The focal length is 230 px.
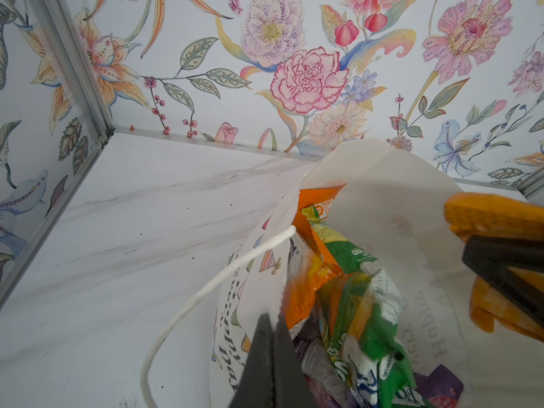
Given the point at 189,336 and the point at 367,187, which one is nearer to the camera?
the point at 367,187

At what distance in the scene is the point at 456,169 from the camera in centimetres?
67.4

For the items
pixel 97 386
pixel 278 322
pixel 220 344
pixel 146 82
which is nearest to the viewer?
pixel 278 322

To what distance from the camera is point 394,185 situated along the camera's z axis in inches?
7.38

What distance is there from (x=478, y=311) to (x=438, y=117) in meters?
0.552

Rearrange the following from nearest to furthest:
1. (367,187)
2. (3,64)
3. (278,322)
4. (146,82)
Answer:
1. (278,322)
2. (367,187)
3. (3,64)
4. (146,82)

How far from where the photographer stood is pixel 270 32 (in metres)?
0.404

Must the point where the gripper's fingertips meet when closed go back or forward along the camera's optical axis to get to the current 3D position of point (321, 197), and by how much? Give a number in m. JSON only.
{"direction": "forward", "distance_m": 0.095}

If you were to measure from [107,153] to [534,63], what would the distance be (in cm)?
89.3

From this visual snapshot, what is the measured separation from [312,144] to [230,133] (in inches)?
8.17

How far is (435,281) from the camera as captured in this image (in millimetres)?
204

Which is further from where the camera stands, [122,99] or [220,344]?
[122,99]

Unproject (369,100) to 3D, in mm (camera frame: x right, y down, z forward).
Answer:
(217, -218, 505)

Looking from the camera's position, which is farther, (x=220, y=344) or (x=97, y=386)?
(x=97, y=386)

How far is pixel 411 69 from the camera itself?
1.520 feet

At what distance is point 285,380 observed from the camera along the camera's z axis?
6.4 cm

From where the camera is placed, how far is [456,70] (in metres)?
0.467

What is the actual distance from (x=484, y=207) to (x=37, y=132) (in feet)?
1.876

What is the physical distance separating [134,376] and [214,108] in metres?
0.455

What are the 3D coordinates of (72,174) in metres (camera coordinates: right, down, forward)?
(-0.405, -0.057, 0.464)

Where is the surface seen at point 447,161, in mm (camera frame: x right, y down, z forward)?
(506, -115, 653)

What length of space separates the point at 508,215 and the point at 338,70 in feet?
1.451

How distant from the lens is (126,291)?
33.0cm

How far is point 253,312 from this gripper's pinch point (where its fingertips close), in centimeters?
1.2

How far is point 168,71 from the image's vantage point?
17.57 inches

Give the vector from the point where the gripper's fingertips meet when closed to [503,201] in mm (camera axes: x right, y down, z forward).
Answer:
(104, -50, 6)

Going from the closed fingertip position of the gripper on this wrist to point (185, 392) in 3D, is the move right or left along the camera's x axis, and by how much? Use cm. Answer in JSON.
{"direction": "left", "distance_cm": 10.5}
